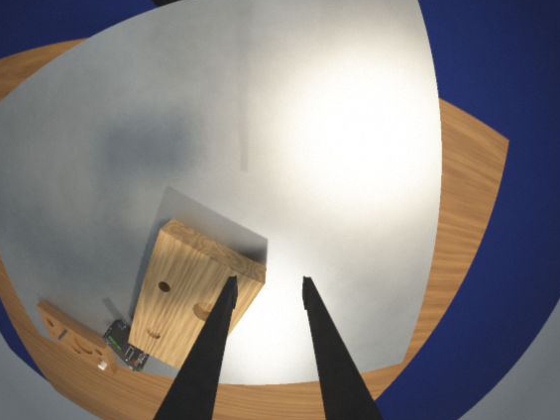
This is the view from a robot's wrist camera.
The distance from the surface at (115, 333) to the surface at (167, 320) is 91 millimetres.
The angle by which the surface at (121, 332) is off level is 90°.
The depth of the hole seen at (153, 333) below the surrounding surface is 4 millimetres.
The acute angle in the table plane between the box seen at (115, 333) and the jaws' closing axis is 67°.
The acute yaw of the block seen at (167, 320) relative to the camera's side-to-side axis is 61°.
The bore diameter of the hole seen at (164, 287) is 11 millimetres.
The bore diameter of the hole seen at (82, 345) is 36 millimetres.
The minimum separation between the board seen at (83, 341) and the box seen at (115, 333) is 53 millimetres.
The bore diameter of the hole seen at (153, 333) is 15 millimetres.
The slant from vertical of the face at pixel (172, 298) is 90°.
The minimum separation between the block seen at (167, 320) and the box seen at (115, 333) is 12 millimetres.
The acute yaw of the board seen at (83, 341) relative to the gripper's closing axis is 14°.
